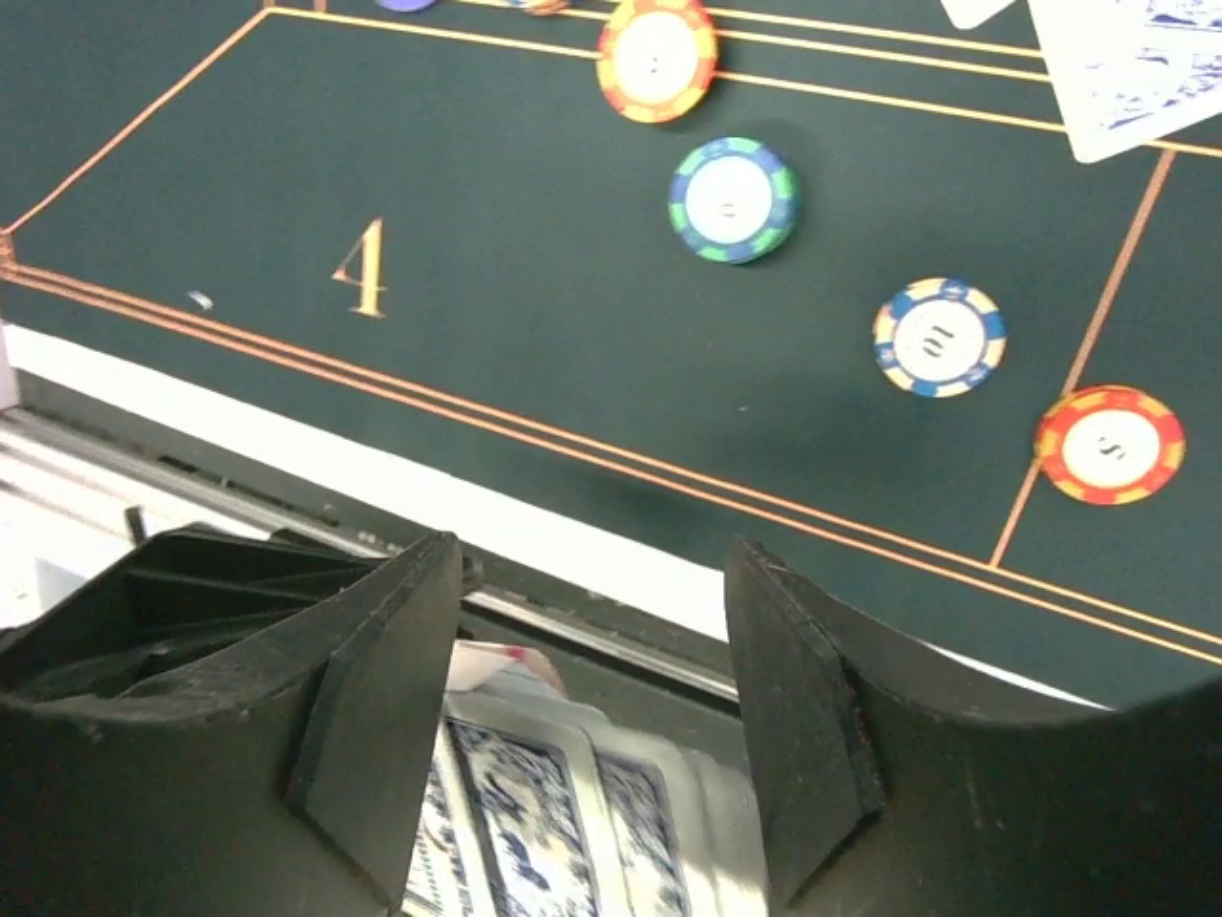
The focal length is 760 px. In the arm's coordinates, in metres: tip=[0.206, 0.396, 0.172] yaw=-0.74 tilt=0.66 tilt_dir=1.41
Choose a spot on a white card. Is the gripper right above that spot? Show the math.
White card: at (531, 768)
Where the gripper would land: (762, 379)
Offset right in the picture ≈ 0.001 m
Offset up in the picture ≈ -0.030 m
Picture right, in the arm's axes = (cos(yaw), sin(yaw)) = (cos(-0.74), sin(-0.74)) = (0.738, -0.674)
Picture up, in the arm's axes = (-sin(yaw), cos(yaw)) = (0.674, 0.738)
Move = offset right × picture right + offset up × picture up = 0.001 × (0.738, -0.674) + (-0.030) × (0.674, 0.738) = (-0.019, -0.023) m
New position = tip + move = (0.206, 0.396) + (-0.019, -0.023) = (0.187, 0.373) m
Distance to move = √((-0.019)² + (-0.023)²) = 0.030 m
Lined up (within 0.02 m)? 0.030 ≥ 0.02, so no
